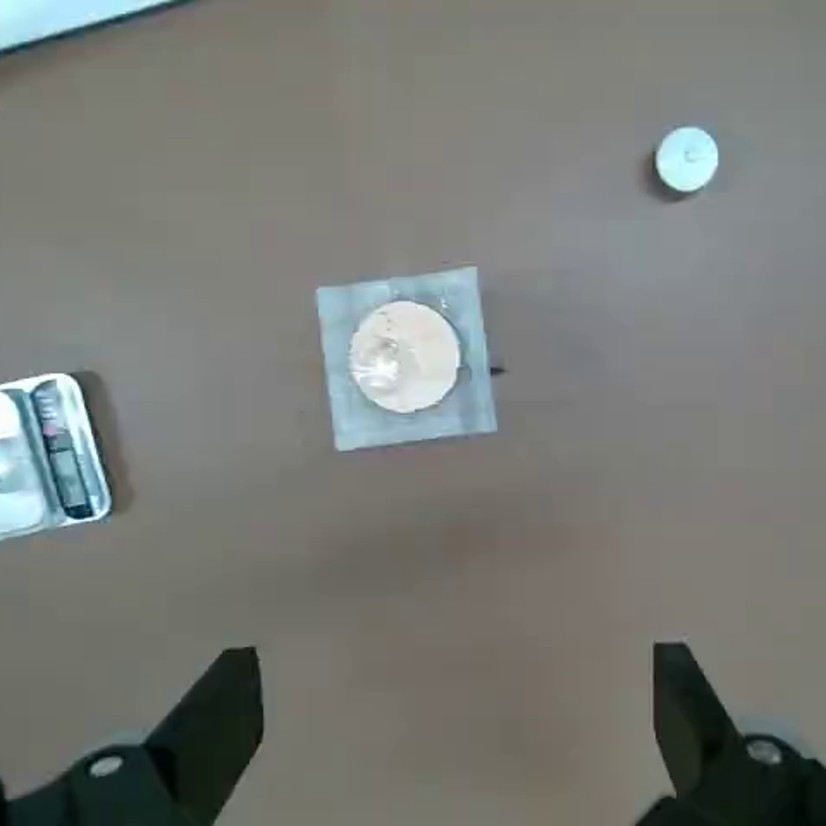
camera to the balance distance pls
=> About 63.8 cm
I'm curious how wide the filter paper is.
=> About 12.4 cm
